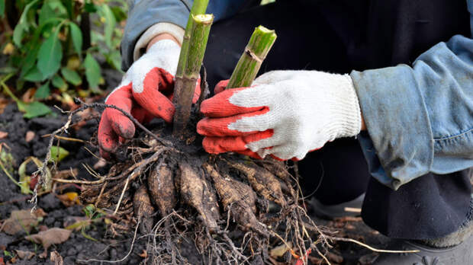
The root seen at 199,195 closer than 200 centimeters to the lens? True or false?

True.

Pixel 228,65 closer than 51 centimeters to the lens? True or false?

False.

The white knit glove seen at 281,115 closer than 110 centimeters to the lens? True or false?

True.

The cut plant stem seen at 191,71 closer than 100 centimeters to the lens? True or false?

True.

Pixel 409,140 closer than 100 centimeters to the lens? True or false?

True.

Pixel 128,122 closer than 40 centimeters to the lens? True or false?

False.

